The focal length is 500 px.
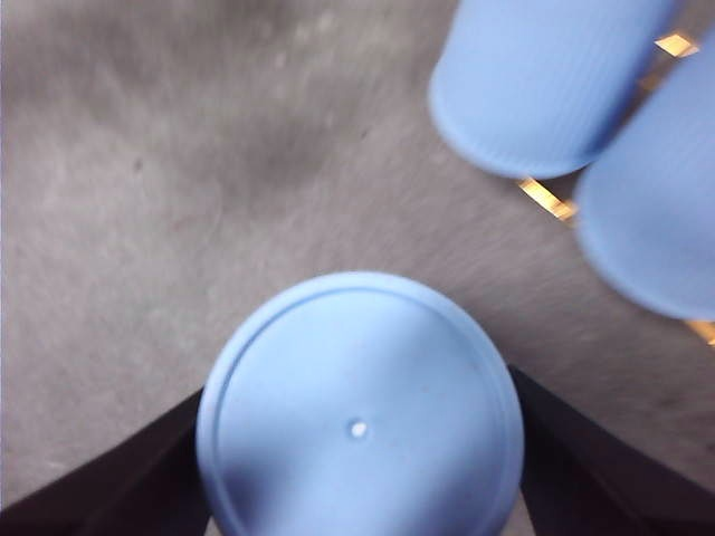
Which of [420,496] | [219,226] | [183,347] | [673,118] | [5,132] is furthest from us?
[5,132]

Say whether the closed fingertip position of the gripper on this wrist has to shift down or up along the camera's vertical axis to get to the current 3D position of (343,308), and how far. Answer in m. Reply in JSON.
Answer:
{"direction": "up", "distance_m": 0.022}

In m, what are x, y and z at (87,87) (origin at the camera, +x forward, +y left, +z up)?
(0.290, 0.160, 0.103)

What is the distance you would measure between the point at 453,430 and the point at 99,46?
0.318 metres

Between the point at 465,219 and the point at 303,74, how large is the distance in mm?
126

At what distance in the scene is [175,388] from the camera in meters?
0.229

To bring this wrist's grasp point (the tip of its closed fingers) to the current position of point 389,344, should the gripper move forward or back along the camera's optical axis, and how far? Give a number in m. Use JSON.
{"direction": "back", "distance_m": 0.031}

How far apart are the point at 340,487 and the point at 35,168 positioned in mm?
271

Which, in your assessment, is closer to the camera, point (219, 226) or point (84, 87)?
point (219, 226)

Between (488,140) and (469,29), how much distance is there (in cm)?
4.3

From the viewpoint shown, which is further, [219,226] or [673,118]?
[219,226]

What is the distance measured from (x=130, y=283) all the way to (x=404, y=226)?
138 mm

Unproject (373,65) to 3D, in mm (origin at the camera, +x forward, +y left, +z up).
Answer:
(288, -4, 115)

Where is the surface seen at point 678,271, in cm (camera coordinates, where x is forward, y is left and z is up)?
(16.9, -10.4, -0.2)

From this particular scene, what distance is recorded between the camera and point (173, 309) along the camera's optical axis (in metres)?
0.242

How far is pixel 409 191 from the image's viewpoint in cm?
26.0

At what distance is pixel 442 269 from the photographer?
244 millimetres

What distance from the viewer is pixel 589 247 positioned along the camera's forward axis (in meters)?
0.201

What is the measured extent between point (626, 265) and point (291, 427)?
5.85 inches

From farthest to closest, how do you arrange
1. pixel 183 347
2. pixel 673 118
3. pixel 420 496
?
pixel 183 347 > pixel 673 118 > pixel 420 496

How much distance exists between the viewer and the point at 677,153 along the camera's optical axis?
5.83 inches

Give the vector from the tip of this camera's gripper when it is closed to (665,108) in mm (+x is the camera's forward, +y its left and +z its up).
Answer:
(30, -89, 77)

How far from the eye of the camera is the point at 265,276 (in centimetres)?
24.6

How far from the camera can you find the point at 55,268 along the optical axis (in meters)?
0.252

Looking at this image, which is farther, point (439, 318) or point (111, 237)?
point (111, 237)

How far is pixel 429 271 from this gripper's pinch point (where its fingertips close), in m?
0.127

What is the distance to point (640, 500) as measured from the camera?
0.070 m
